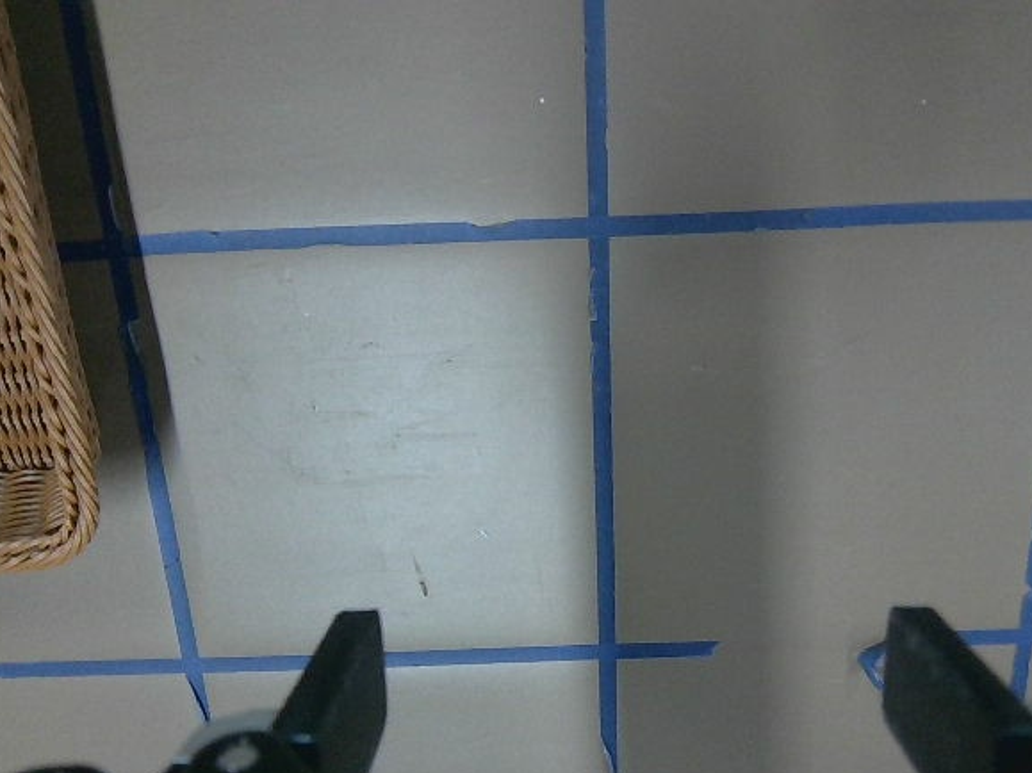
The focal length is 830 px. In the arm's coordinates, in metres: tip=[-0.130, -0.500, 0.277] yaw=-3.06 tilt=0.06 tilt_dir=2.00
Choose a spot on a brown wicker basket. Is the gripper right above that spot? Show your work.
Brown wicker basket: pixel (41, 414)
Where the gripper would land: (594, 357)
Error right in the image ≈ -0.276 m
Error up in the image ≈ -0.021 m
Image right, in the arm's axes = (cos(yaw), sin(yaw)) = (cos(-3.06), sin(-3.06)) = (-0.997, -0.082)
Image up, in the arm's axes = (-sin(yaw), cos(yaw)) = (0.082, -0.997)
Move = error right · image right + error up · image up = -0.276 · (-0.997, -0.082) + (-0.021) · (0.082, -0.997) = (0.273, 0.044) m
New position = tip + move = (-0.130, -0.500) + (0.273, 0.044) = (0.143, -0.456) m
Distance to move = √(0.273² + 0.044²) = 0.277 m
Lined up (within 0.02 m)? 0.277 ≥ 0.02, so no
